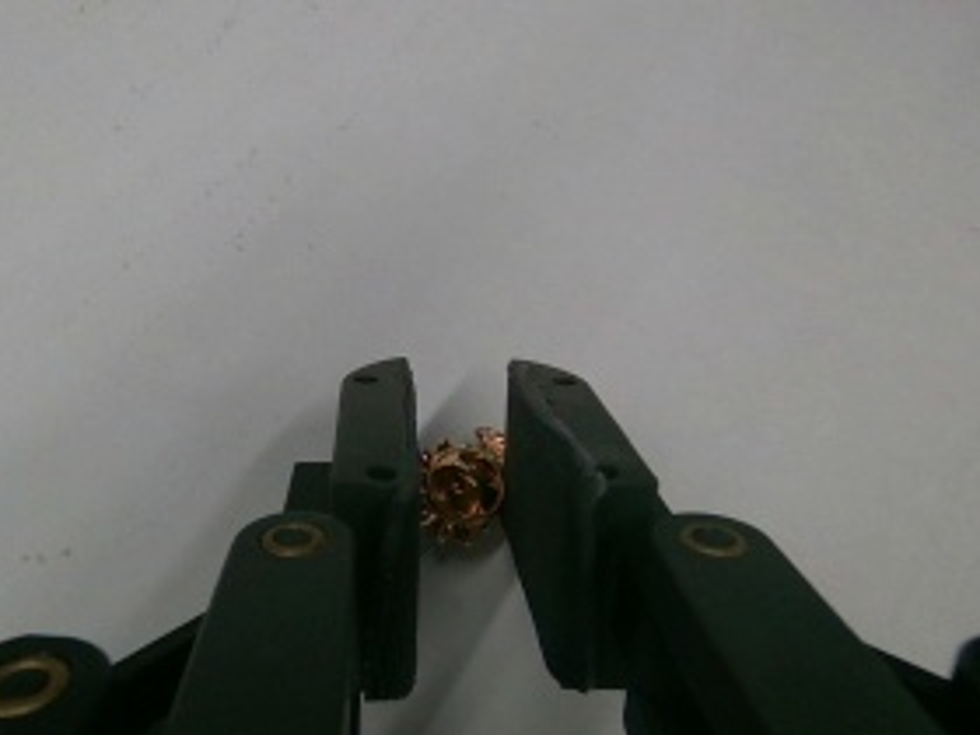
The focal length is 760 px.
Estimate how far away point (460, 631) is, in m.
0.10
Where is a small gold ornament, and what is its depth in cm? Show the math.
Position in the image: (460, 467)
Edge pixels: (463, 446), (463, 544)
Apparent span = 544 − 446 = 98 px
Physical span ≈ 1.2 cm
Distance = focal length × physical span / apparent span = 760 × 1.2 / 98 = 9.3 cm
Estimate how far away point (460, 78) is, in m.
0.14
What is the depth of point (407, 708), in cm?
10.1
